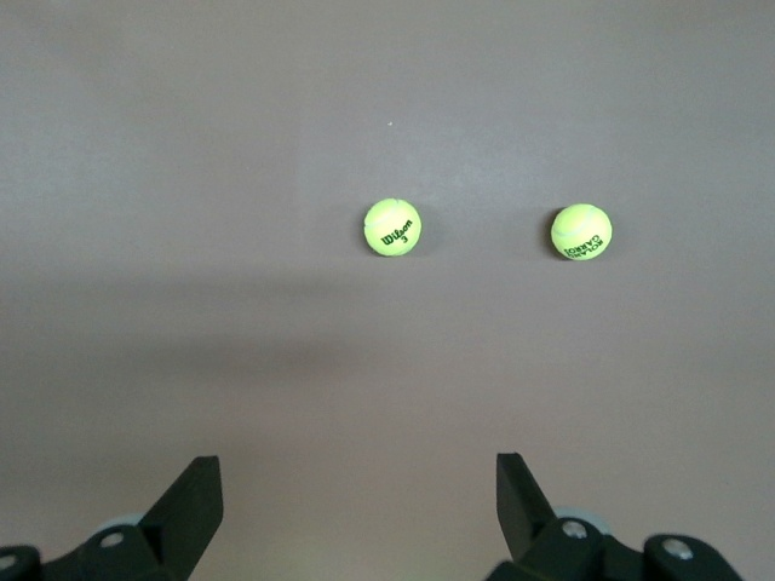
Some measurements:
<question>Looking at the tennis ball at column 391, row 223, how wide is it (centimetres)? Reply in plain English.</question>
<answer>About 6.5 cm, judging by the image.</answer>
